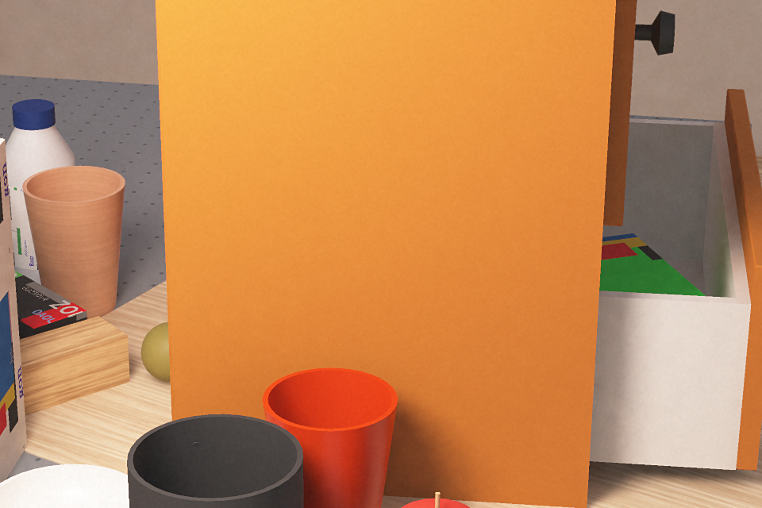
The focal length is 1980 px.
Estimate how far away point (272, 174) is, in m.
1.096
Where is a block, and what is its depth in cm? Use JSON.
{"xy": [72, 363], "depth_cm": 126.7}
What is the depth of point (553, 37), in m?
1.047
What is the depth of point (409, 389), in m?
1.140
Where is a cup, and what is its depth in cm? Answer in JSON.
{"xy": [77, 232], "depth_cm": 135.3}
